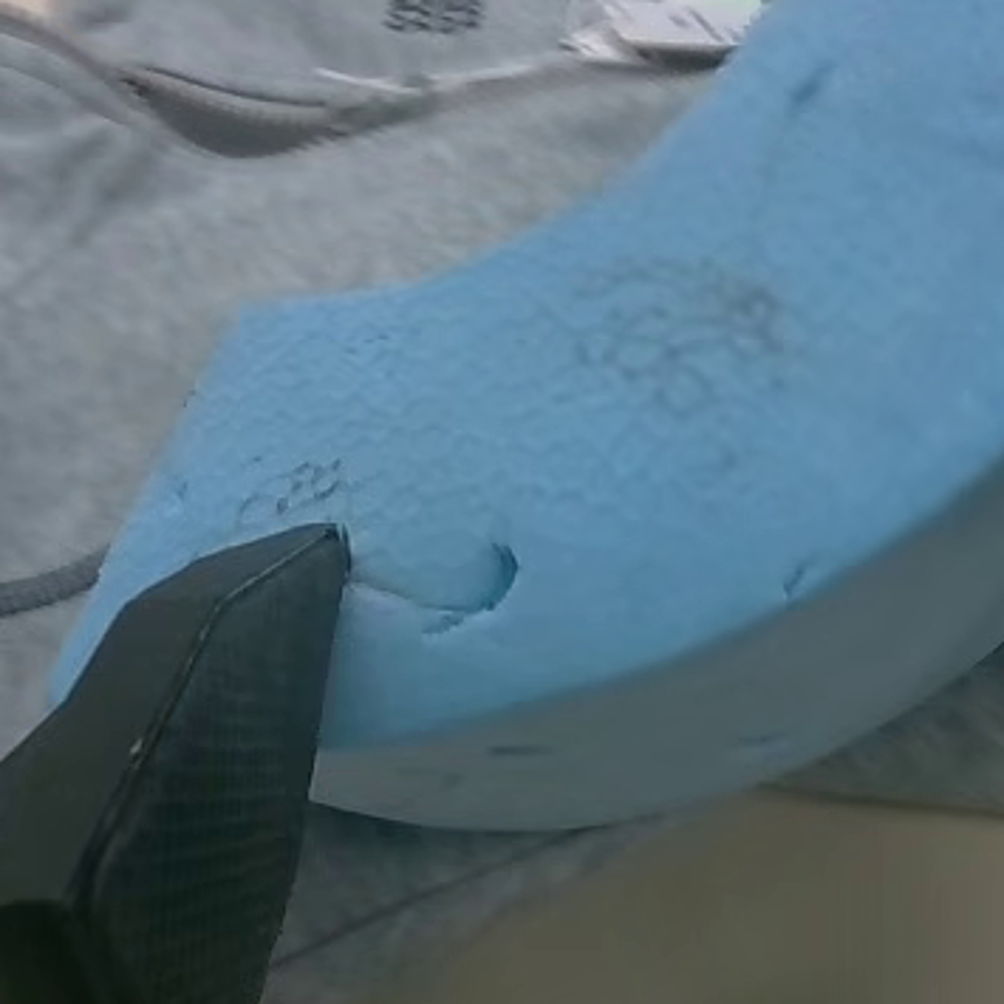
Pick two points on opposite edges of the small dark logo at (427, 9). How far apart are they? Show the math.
Physical span ≈ 2.4 cm
Endpoints: (389, 6), (482, 15)
Apparent span = √((482 - 389)² + (15 - 6)²) = 93 px
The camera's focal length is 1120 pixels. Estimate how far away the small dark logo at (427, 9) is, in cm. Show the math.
Depth = focal length · physical span / apparent span = 1120 · 2.4 / 93 = 28.9 cm
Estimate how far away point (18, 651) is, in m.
0.146
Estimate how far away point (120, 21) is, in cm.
26.5
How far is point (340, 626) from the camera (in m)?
0.098
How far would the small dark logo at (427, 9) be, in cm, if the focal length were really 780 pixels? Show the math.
Depth = focal length · physical span / apparent span = 780 · 2.4 / 93 = 20.1 cm
